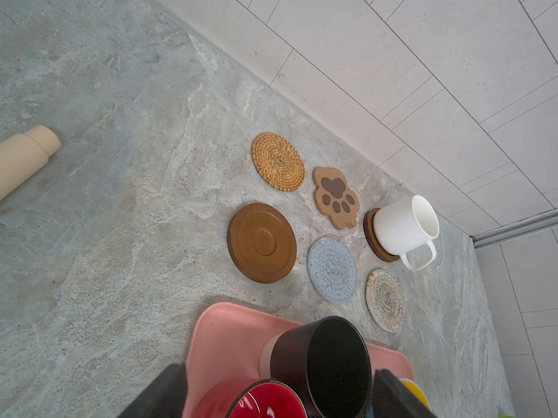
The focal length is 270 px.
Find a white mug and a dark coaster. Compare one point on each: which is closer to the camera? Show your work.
White mug: at (407, 228), depth ≈ 48.2 cm
Dark coaster: at (262, 246), depth ≈ 37.7 cm
Compare the depths: 37.7 < 48.2
Answer: dark coaster
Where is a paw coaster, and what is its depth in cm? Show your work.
Location: (336, 200)
Opposite edges: (316, 168), (352, 227)
Span in the image = √((352 − 316)² + (227 − 168)²) = 69 px
True span ≈ 12.6 cm
Depth = focal length × true span / span in the image = 270 × 12.6 / 69 = 49.3 cm
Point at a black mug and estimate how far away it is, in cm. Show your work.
Location: (320, 356)
Opposite edges: (301, 399), (364, 343)
Span in the image = √((364 − 301)² + (399 − 343)²) = 84 px
True span ≈ 8.8 cm
Depth = focal length × true span / span in the image = 270 × 8.8 / 84 = 28.3 cm
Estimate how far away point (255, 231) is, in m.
0.38
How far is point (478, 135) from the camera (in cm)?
58.4
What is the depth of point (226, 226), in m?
0.36
